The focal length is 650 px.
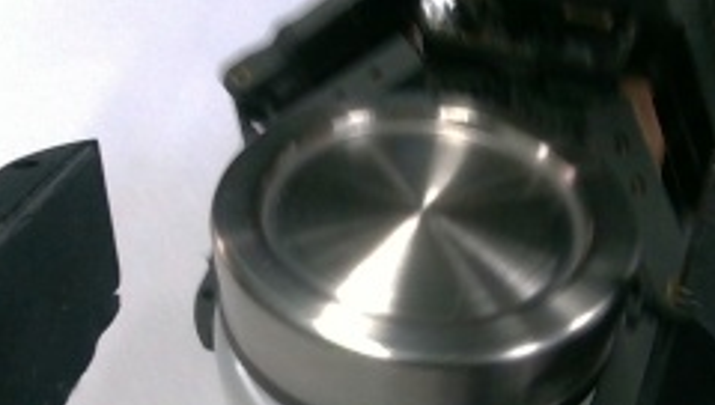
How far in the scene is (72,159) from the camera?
0.08m

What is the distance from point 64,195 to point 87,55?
1.065 feet

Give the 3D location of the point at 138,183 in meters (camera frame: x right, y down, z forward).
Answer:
(-0.104, -0.009, 0.306)

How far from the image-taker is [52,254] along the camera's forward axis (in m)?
0.08

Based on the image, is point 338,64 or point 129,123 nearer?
point 338,64

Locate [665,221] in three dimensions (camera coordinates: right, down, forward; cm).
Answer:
(6.8, 0.4, 14.3)

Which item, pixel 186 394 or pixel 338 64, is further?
pixel 186 394

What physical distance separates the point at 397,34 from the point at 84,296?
0.366 feet

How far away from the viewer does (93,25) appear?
391mm

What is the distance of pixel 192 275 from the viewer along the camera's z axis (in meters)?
0.27

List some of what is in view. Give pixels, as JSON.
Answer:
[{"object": "steel lid", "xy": [424, 242]}]

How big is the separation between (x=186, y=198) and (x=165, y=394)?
0.327ft

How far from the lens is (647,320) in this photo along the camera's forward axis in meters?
0.14

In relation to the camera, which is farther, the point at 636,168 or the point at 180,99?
the point at 180,99

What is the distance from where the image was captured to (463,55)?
15.8 centimetres

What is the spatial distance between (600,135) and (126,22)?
0.33m

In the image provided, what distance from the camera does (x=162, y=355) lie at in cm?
24.7

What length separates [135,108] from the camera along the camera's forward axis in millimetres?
343
